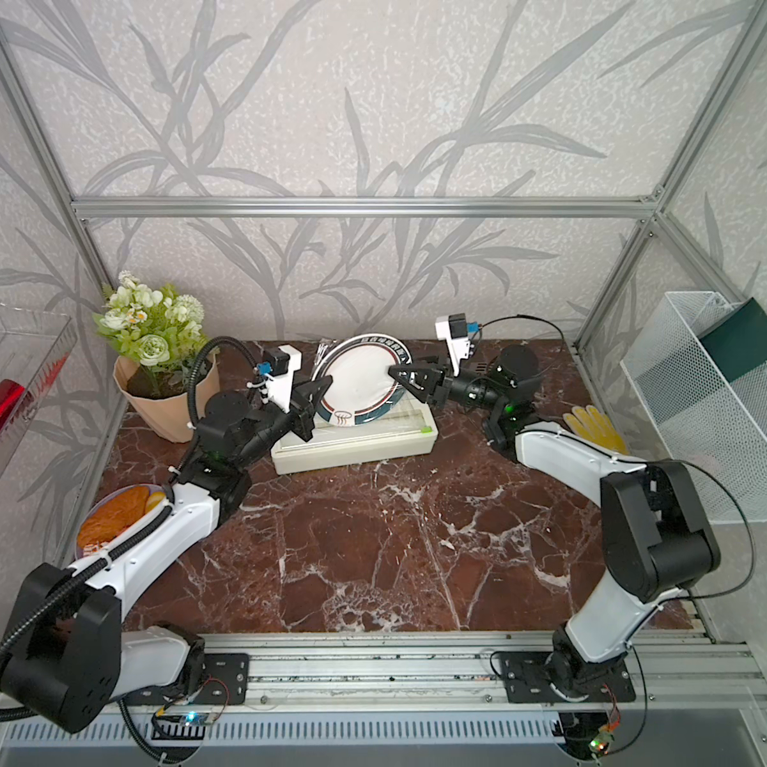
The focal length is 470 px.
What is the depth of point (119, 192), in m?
0.95
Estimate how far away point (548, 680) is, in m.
0.74
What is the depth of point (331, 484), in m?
0.97
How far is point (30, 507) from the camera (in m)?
0.87
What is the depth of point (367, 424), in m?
0.82
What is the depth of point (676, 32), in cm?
75.8
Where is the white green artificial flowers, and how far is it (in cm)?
(153, 327), 86.9 cm
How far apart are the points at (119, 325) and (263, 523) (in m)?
0.46
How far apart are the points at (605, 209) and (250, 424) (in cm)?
84.6
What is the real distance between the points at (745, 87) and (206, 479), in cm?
105.6
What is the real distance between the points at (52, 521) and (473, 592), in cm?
82.2
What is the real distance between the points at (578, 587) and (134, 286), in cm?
98.5
